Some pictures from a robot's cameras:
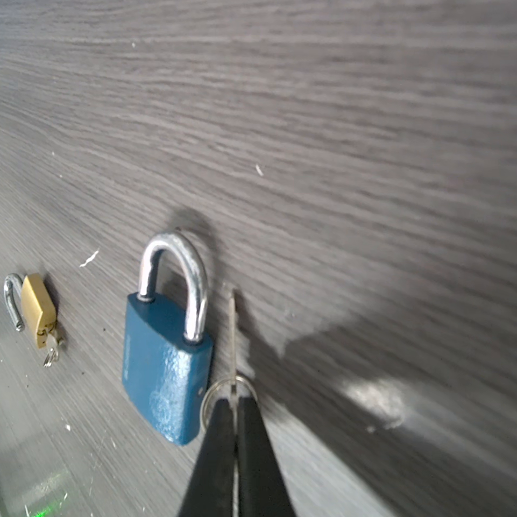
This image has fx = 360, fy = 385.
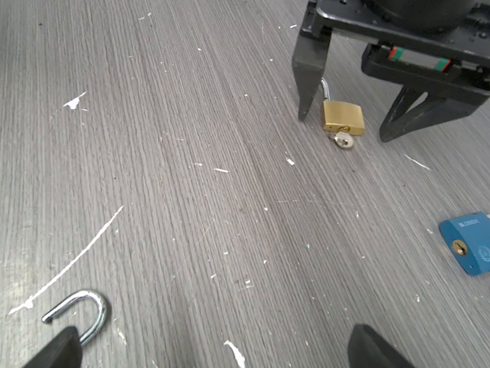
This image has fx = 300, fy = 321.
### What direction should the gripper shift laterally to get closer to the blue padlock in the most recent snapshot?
Right.

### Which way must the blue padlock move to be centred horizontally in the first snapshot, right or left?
Right.

